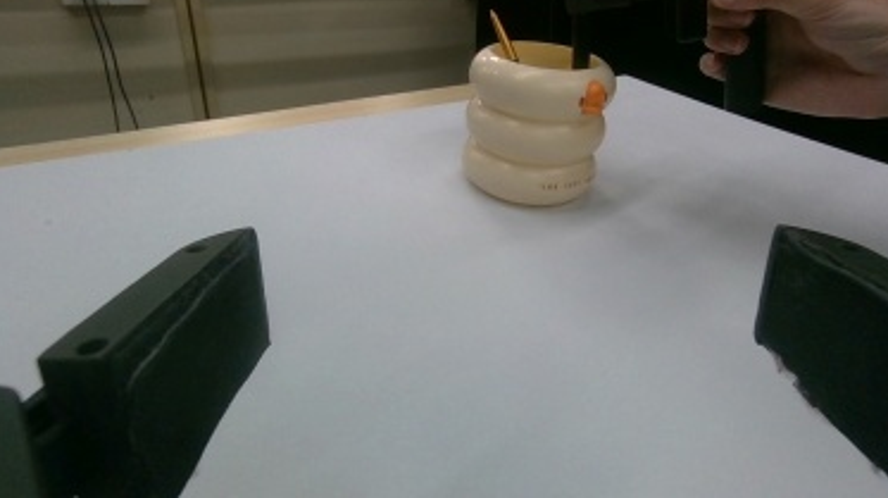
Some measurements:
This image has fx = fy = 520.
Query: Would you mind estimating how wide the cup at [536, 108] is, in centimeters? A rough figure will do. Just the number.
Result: 9
